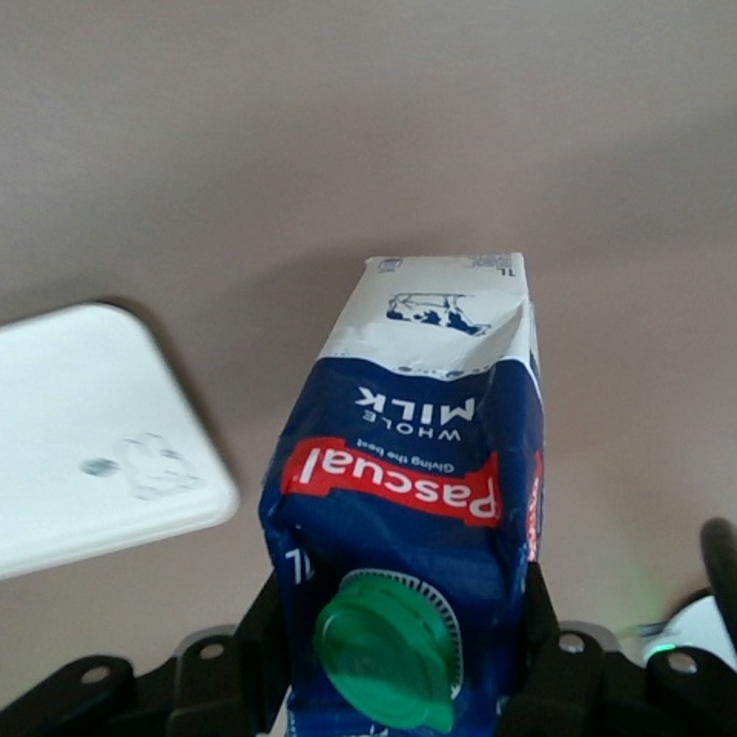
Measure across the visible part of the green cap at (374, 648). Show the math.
Actual size ≈ 3.0 cm
Opposite edges: (314, 644), (461, 655)
Size in pixels = sqrt((461 - 314)^2 + (655 - 644)^2) = 147 px
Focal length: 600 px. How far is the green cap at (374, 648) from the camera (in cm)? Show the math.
Distance from the camera = focal length * actual size / size in pixels = 600 * 3.0 / 147 = 12.2 cm
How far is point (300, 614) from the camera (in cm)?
13.0
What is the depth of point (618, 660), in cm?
11.4
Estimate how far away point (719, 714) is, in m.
0.092
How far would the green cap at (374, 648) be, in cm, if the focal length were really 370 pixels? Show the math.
Distance from the camera = focal length * actual size / size in pixels = 370 * 3.0 / 147 = 7.6 cm
